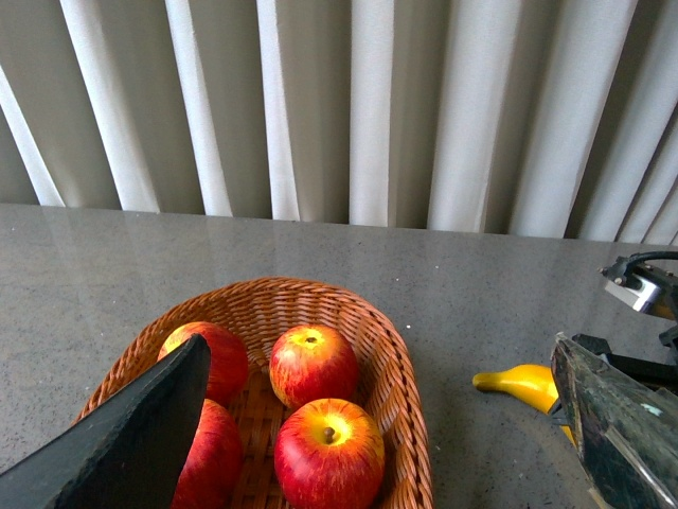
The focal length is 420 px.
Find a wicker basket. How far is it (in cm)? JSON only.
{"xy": [260, 308], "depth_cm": 42.6}
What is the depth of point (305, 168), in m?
0.637
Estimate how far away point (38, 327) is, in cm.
48.1
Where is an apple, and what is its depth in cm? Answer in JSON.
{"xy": [328, 451], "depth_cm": 25.2}
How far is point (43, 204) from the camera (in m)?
0.766
